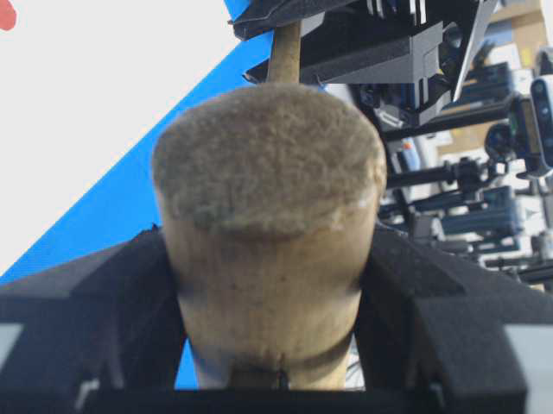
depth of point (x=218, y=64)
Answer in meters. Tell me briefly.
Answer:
Point (x=218, y=64) has a depth from the camera of 0.51 meters.
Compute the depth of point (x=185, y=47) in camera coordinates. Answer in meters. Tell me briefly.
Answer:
Point (x=185, y=47) lies at roughly 0.47 meters from the camera.
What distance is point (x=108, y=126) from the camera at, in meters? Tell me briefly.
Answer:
In this image, the depth of point (x=108, y=126) is roughly 0.38 meters.
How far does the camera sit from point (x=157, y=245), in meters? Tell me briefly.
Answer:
Point (x=157, y=245) has a depth from the camera of 0.13 meters.
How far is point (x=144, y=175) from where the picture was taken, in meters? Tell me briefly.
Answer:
The distance from the camera to point (x=144, y=175) is 0.41 meters.
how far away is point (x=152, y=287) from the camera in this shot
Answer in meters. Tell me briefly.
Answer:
Looking through the camera, point (x=152, y=287) is about 0.12 meters away.
